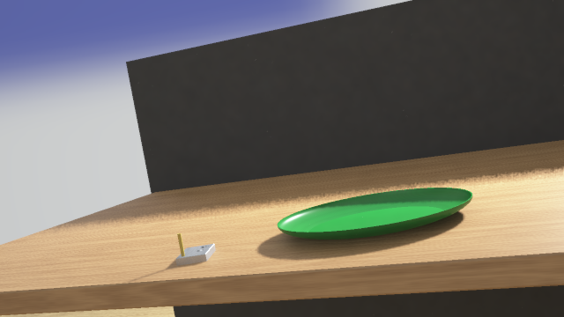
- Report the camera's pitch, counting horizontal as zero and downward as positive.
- 5 deg
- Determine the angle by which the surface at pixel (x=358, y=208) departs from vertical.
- 73 deg
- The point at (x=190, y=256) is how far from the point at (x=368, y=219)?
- 23.2 cm
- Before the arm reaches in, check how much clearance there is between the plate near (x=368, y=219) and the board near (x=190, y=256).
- 8.4 cm
